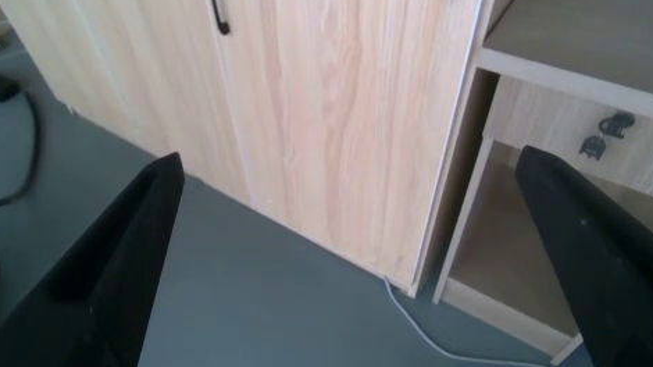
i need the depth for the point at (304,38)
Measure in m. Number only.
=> 0.671
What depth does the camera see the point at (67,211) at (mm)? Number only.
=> 1149
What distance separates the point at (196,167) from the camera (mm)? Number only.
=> 1131
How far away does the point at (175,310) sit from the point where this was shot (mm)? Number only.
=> 1008
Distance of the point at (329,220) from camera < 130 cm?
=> Yep
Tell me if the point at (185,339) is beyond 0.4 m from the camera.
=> Yep
